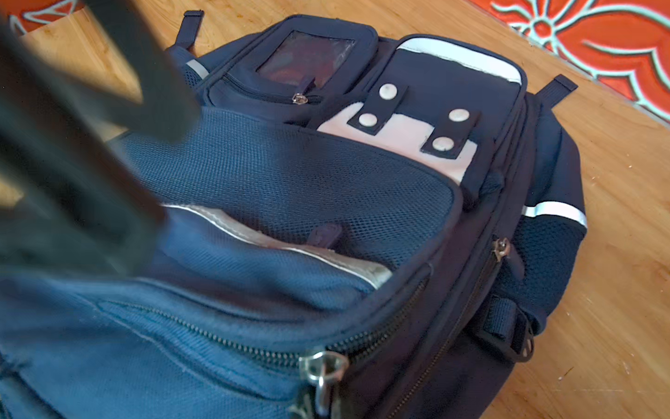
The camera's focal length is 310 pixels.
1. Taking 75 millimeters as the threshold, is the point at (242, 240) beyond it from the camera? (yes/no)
Yes.
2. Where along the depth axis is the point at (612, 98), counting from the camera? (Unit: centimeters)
38.4 centimeters.
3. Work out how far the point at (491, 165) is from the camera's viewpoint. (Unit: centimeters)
22.0 centimeters.
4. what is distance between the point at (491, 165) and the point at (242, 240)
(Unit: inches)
7.1 inches.
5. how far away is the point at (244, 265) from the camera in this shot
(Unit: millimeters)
109 millimeters.
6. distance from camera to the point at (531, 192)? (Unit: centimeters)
24.7 centimeters.
